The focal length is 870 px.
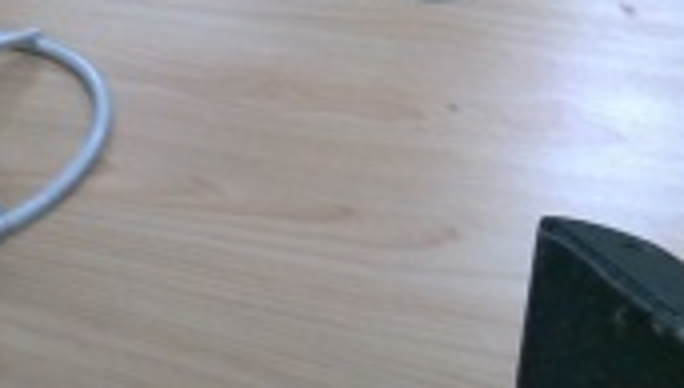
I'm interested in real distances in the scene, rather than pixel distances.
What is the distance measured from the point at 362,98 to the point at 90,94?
4.04 inches

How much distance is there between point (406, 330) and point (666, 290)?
0.16m

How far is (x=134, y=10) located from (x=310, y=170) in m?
0.13

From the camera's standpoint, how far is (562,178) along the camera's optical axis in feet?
0.98

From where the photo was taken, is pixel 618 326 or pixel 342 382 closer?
pixel 618 326

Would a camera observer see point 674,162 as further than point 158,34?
No

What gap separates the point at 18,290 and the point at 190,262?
53 mm

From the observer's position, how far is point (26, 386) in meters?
0.23

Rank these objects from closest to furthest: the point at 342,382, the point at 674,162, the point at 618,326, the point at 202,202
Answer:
the point at 618,326
the point at 342,382
the point at 202,202
the point at 674,162

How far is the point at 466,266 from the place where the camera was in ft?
0.87

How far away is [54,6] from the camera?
375 mm

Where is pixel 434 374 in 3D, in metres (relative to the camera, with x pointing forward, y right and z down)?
(0.236, 0.023, 0.048)

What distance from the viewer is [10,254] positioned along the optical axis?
0.858 ft

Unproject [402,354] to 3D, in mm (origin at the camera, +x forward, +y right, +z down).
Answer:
(241, 15, 43)

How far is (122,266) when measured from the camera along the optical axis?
0.26m

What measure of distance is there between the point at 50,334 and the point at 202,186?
7.5 cm

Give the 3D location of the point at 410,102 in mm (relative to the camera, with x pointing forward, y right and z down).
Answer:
(327, 23, -33)

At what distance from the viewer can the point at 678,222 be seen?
283 millimetres

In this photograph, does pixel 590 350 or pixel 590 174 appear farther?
pixel 590 174

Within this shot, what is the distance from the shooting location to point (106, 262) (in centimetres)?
26.1

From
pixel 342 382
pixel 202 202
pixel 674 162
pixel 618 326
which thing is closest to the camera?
pixel 618 326

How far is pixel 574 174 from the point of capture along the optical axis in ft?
0.98

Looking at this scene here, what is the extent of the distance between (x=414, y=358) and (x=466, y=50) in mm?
153
